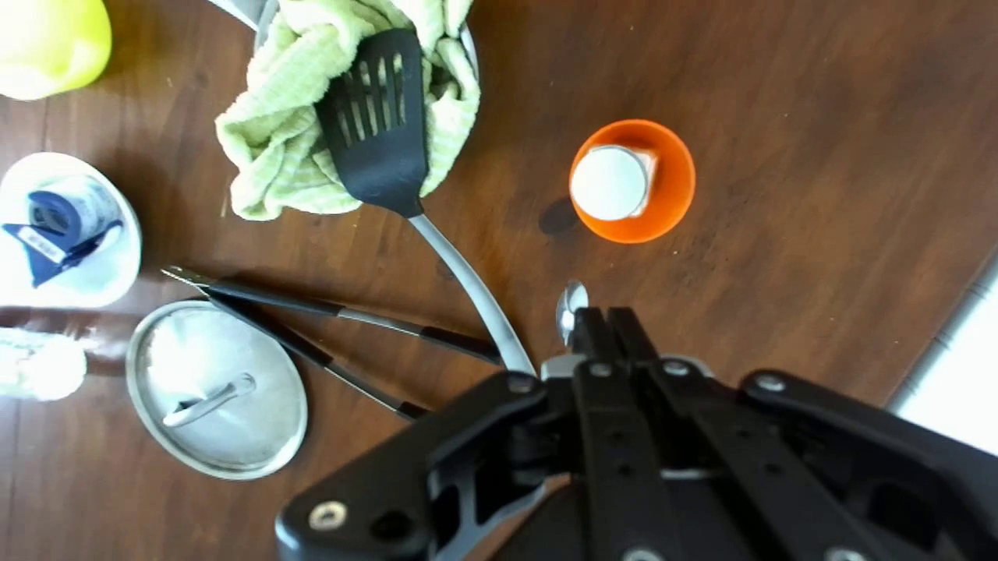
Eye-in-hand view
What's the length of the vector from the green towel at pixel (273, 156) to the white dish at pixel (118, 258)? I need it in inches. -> 9.8 in
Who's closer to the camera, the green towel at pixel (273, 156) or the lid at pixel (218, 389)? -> the green towel
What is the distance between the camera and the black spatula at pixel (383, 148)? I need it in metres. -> 0.367 m
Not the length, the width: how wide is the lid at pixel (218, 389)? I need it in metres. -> 0.194 m
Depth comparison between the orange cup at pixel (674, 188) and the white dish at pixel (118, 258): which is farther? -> the white dish
